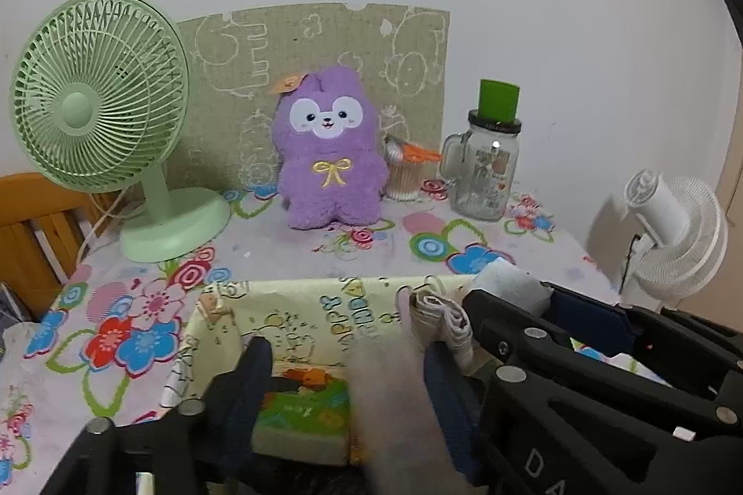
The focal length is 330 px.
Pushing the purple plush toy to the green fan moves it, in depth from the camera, closer
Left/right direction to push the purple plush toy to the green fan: left.
